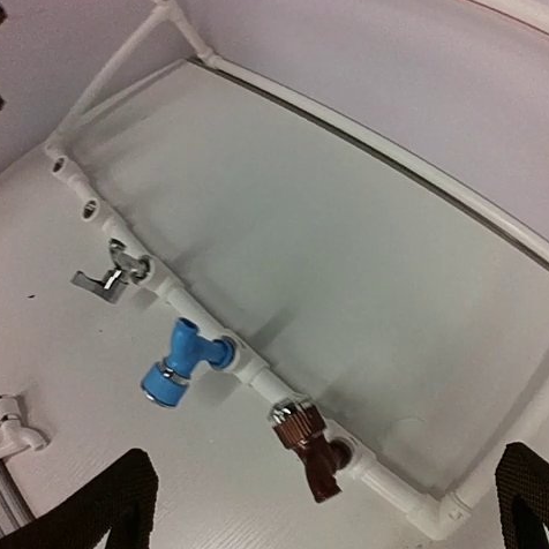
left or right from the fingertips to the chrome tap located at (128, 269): left
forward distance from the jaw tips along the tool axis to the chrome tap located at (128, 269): 31cm
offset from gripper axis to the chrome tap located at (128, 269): left: 22cm, down: 9cm
